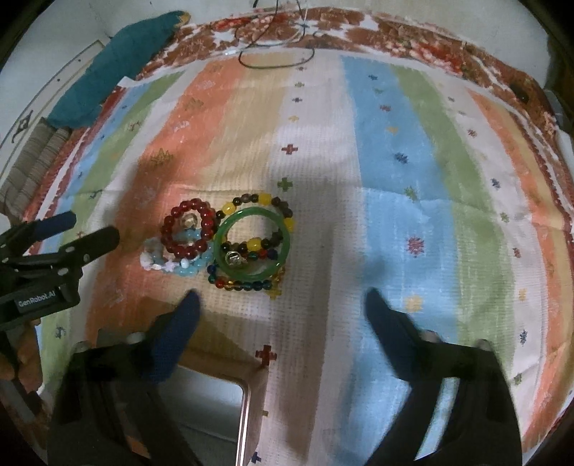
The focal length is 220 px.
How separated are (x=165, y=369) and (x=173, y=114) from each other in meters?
0.398

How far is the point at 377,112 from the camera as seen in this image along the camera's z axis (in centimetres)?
27.6

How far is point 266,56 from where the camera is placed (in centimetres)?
37.7

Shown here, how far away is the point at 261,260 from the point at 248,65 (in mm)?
420

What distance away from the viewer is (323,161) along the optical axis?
0.791 feet

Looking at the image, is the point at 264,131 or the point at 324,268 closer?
the point at 324,268

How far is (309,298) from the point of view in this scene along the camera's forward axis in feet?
0.610

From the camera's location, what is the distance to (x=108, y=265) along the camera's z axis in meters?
0.209

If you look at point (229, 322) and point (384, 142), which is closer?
point (229, 322)

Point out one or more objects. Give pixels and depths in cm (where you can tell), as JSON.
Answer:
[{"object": "small metallic charm", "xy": [233, 256], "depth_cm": 20.7}, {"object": "multicoloured bead bracelet", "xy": [244, 283]}]

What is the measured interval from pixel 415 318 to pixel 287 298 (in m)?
0.122

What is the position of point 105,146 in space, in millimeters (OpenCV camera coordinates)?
(-382, -187, 322)

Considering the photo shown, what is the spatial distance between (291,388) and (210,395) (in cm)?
7.9

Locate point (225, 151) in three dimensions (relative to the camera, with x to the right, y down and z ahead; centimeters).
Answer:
(-7.8, -10.8, 26.5)

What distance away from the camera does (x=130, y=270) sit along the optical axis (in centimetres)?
20.6

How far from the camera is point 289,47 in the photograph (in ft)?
1.303

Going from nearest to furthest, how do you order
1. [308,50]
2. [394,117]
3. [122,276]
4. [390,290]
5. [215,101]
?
[390,290] < [122,276] < [394,117] < [215,101] < [308,50]

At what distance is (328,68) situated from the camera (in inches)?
13.28
